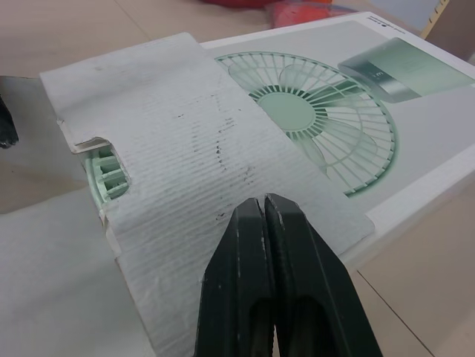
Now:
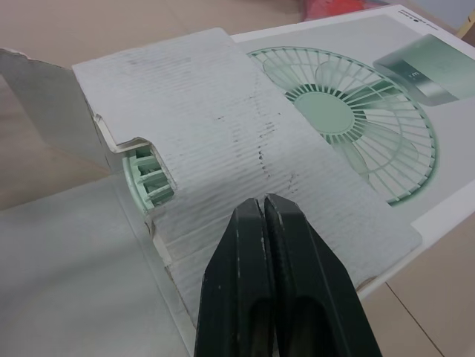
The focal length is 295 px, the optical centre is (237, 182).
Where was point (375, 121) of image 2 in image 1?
[337, 118]
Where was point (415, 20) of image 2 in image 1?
[383, 25]
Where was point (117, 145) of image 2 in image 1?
[76, 145]
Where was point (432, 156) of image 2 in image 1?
[391, 149]
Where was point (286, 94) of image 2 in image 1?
[249, 94]
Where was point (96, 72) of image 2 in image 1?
[62, 77]
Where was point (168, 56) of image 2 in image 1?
[134, 61]
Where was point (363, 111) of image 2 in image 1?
[324, 109]
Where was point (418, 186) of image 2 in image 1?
[375, 178]
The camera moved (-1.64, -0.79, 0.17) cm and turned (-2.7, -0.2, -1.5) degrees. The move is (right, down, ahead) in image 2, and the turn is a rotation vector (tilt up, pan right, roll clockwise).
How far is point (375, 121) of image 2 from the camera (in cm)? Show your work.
Match in image 1: (337, 118)
Lens distortion: small
Corrected for the turn = (337, 118) rotated by (2.7, 0.2, 1.5) degrees = (341, 106)
Parallax in x = 341 - 375 = -34 px
Pixels from centre = 341 - 237 = 104 px
Depth = (focal length * move right - pixels from centre * move ahead) / parallax = (295 * (-1.64) - 104 * 0.17) / (-34) = (-483.8 - 17.68) / (-34) = -501.48 / (-34) = 14.7 cm
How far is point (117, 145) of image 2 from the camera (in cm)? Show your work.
Match in image 1: (76, 145)
Lens distortion: small
Corrected for the turn = (76, 145) rotated by (2.7, 0.2, 1.5) degrees = (77, 127)
Parallax in x = 77 - 117 = -40 px
Pixels from centre = 77 - 237 = -160 px
Depth = (focal length * move right - pixels from centre * move ahead) / parallax = (295 * (-1.64) - (-160) * 0.17) / (-40) = (-483.8 - (-27.2)) / (-40) = -456.6 / (-40) = 11.4 cm
